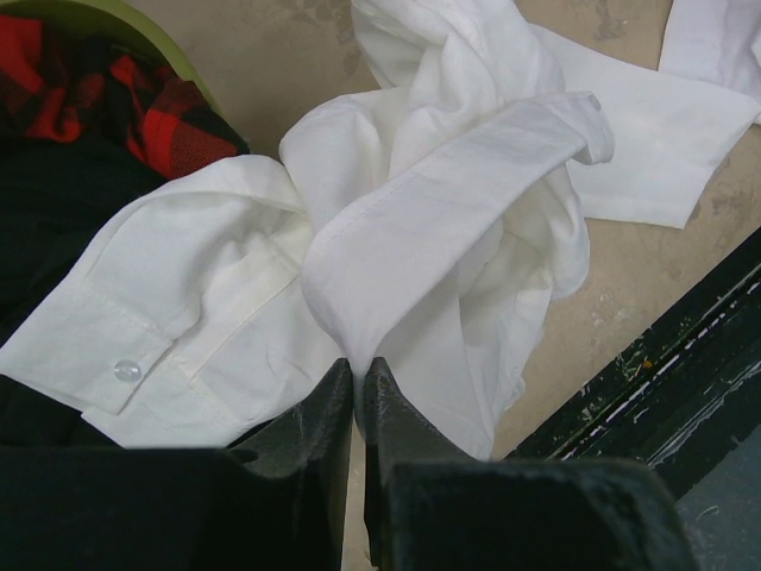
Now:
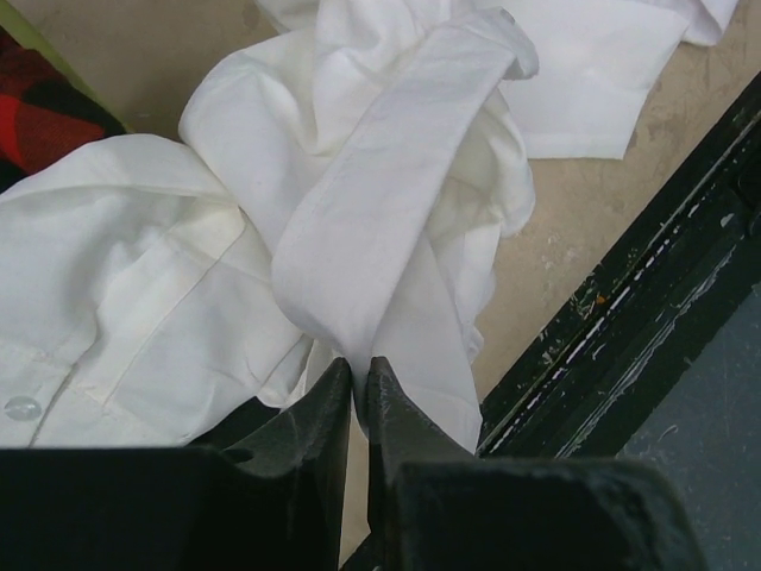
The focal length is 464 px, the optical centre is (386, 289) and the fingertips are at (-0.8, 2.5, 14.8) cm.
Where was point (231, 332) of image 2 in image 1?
[308, 332]
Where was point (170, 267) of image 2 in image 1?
[267, 268]
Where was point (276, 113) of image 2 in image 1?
[361, 145]
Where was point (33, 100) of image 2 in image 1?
[188, 120]
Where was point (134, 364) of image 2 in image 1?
[223, 347]
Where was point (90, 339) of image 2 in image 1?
[194, 320]
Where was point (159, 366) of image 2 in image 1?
[243, 353]
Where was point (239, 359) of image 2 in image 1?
[310, 357]
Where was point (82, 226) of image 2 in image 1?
[208, 224]
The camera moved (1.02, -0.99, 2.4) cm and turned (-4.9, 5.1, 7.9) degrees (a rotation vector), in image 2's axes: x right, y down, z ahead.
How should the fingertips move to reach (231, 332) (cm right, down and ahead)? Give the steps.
Same point in image 1: (308, 332)
Lens distortion: small
Without the rotation = (308, 332) rotated by (4.9, -5.1, -7.9) degrees = (269, 306)
Parallax in x = 269 - 231 = 38 px
Pixels from centre = 269 - 386 = -117 px
Depth = (focal length · move right - pixels from centre · move ahead) / parallax = (464 · 1.02 - (-117) · 2.4) / 38 = (473.28 - (-280.8)) / 38 = 754.08 / 38 = 19.8 cm
Right of the camera = (x - centre x) · depth / focal length = (231 - 386) · 19.8 / 464 = -6.6 cm
Down from the camera = (y - centre y) · depth / focal length = (332 - 289) · 19.8 / 464 = 1.8 cm
From the fingertips = (right, down, depth) - fingertips = (-6.6, 1.8, 19.8) - (-0.8, 2.5, 14.8) = (-5.8, -0.7, 5.0) cm
Would closing now pinch that exact spot? no
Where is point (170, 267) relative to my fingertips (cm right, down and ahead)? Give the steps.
Same point in image 1: (267, 268)
Lens distortion: small
Without the rotation = (267, 268) rotated by (4.9, -5.1, -7.9) degrees = (216, 247)
Parallax in x = 216 - 170 = 46 px
Pixels from centre = 216 - 386 = -170 px
Depth = (focal length · move right - pixels from centre · move ahead) / parallax = (464 · 1.02 - (-170) · 2.4) / 46 = (473.28 - (-408)) / 46 = 881.28 / 46 = 19.2 cm
Right of the camera = (x - centre x) · depth / focal length = (170 - 386) · 19.2 / 464 = -8.9 cm
Down from the camera = (y - centre y) · depth / focal length = (267 - 289) · 19.2 / 464 = -0.9 cm
From the fingertips = (right, down, depth) - fingertips = (-8.9, -0.9, 19.2) - (-0.8, 2.5, 14.8) = (-8.1, -3.4, 4.4) cm
Would closing now pinch that exact spot? no
